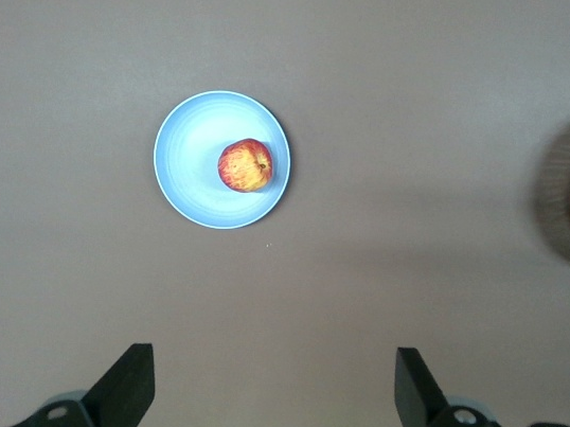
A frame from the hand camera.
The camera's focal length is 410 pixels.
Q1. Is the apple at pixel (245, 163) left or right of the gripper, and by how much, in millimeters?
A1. About 65mm left.

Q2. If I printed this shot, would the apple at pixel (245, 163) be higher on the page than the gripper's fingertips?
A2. Yes.

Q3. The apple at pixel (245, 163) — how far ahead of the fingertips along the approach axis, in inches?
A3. About 15.4in.

